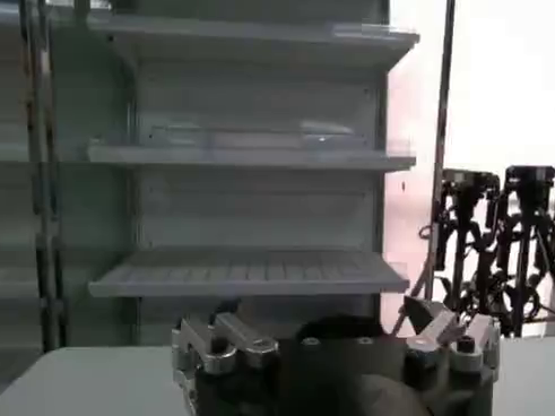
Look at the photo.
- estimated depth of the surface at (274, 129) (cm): 140.8
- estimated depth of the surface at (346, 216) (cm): 141.9
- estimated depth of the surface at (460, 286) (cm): 118.8
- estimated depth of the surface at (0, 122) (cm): 137.3
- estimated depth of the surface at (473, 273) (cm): 128.8
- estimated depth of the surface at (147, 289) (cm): 105.4
